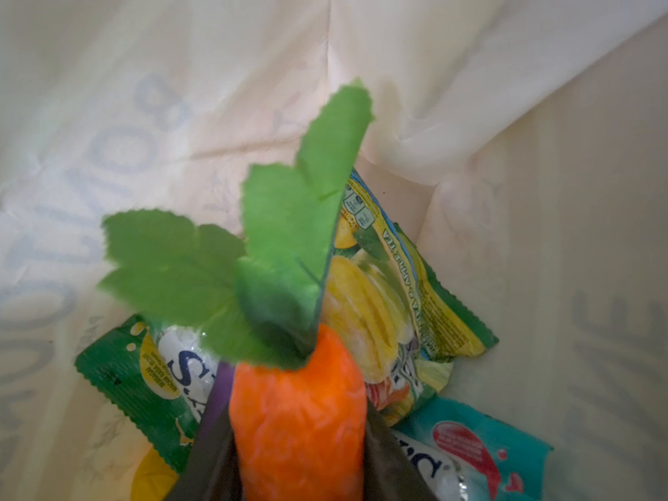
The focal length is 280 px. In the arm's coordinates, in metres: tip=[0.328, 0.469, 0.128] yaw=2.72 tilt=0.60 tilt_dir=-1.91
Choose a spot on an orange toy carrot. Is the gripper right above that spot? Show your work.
Orange toy carrot: at (297, 390)
Spot straight below the gripper: (293, 407)
Gap right in the image ≈ 0.003 m
Gap up in the image ≈ 0.016 m
Image right, in the arm's axes = (cos(yaw), sin(yaw)) = (cos(2.72), sin(2.72)) = (-0.912, 0.409)
Image up, in the arm's axes = (-sin(yaw), cos(yaw)) = (-0.409, -0.912)
Move = gap right * image right + gap up * image up = 0.003 * (-0.912, 0.409) + 0.016 * (-0.409, -0.912) = (-0.009, -0.013) m
Target = tip + move = (0.328, 0.469) + (-0.009, -0.013) = (0.319, 0.456) m
Distance to move = sqrt((-0.009)^2 + (-0.013)^2) = 0.016 m
Lined up (within 0.02 m)? 0.016 < 0.02, so yes
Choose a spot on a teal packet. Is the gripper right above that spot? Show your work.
Teal packet: at (493, 459)
Spot straight below the gripper: (293, 407)
Gap right in the image ≈ 0.073 m
Gap up in the image ≈ -0.022 m
Image right, in the arm's axes = (cos(yaw), sin(yaw)) = (cos(2.72), sin(2.72)) = (-0.912, 0.409)
Image up, in the arm's axes = (-sin(yaw), cos(yaw)) = (-0.409, -0.912)
Move = gap right * image right + gap up * image up = 0.073 * (-0.912, 0.409) + (-0.022) * (-0.409, -0.912) = (-0.058, 0.050) m
Target = tip + move = (0.328, 0.469) + (-0.058, 0.050) = (0.270, 0.519) m
Distance to move = sqrt((-0.058)^2 + 0.050^2) = 0.077 m
Lined up (within 0.02 m)? 0.077 >= 0.02, so no
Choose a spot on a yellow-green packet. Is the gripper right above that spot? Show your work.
Yellow-green packet: at (384, 304)
Spot straight below the gripper: (293, 407)
Gap right in the image ≈ 0.040 m
Gap up in the image ≈ 0.030 m
Image right, in the arm's axes = (cos(yaw), sin(yaw)) = (cos(2.72), sin(2.72)) = (-0.912, 0.409)
Image up, in the arm's axes = (-sin(yaw), cos(yaw)) = (-0.409, -0.912)
Move = gap right * image right + gap up * image up = 0.040 * (-0.912, 0.409) + 0.030 * (-0.409, -0.912) = (-0.049, -0.011) m
Target = tip + move = (0.328, 0.469) + (-0.049, -0.011) = (0.279, 0.458) m
Distance to move = sqrt((-0.049)^2 + (-0.011)^2) = 0.050 m
Lined up (within 0.02 m)? 0.050 >= 0.02, so no
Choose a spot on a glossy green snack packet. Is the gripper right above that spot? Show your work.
Glossy green snack packet: at (127, 377)
Spot straight below the gripper: (293, 407)
Gap right in the image ≈ -0.076 m
Gap up in the image ≈ 0.000 m
Image right, in the arm's axes = (cos(yaw), sin(yaw)) = (cos(2.72), sin(2.72)) = (-0.912, 0.409)
Image up, in the arm's axes = (-sin(yaw), cos(yaw)) = (-0.409, -0.912)
Move = gap right * image right + gap up * image up = -0.076 * (-0.912, 0.409) + 0.000 * (-0.409, -0.912) = (0.069, -0.031) m
Target = tip + move = (0.328, 0.469) + (0.069, -0.031) = (0.397, 0.438) m
Distance to move = sqrt(0.069^2 + (-0.031)^2) = 0.076 m
Lined up (within 0.02 m)? 0.076 >= 0.02, so no
